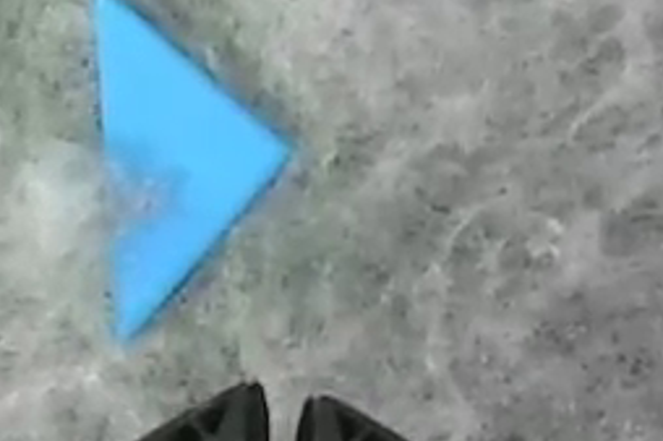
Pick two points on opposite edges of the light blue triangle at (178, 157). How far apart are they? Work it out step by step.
Physical span ≈ 2.4 cm
Opposite edges: (107, 163), (289, 150)
Span in pixels = √((289 - 107)² + (163 - 150)²) = 182 px
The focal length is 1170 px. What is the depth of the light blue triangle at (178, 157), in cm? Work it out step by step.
Depth = focal length · physical span / span in pixels = 1170 · 2.4 / 182 = 15.4 cm
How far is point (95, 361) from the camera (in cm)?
16.3
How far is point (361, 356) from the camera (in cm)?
16.3
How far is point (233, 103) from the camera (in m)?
0.157
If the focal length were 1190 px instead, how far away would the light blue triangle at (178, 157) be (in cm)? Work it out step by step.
Depth = focal length · physical span / span in pixels = 1190 · 2.4 / 182 = 15.7 cm
